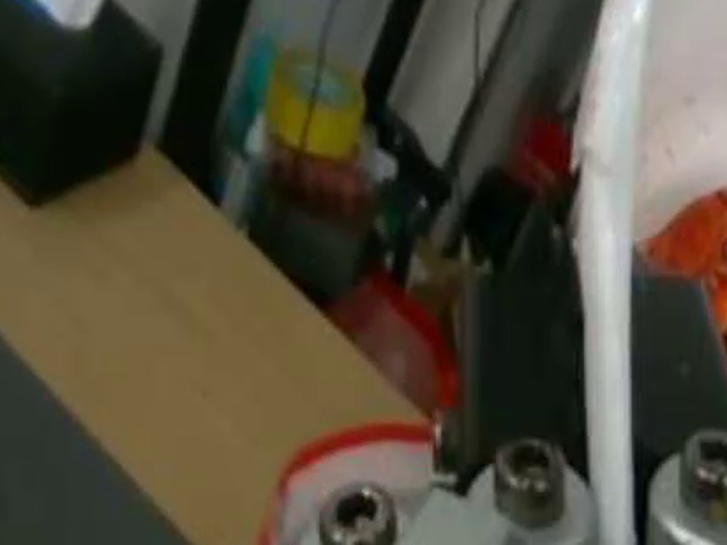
Can you estimate how far the point at (223, 311) is from the point at (175, 358) in m?
~0.060 metres
Can you estimate how far the point at (682, 193) is from the point at (41, 468) in m?
~0.493 metres
Can you estimate how far the point at (119, 122) is from the point at (306, 175) in m?
~0.342 metres
Who's closer to the camera, the point at (119, 122) or the point at (682, 193)?
the point at (682, 193)
Depth of the point at (306, 175) from the viewer in m?
~1.083 metres
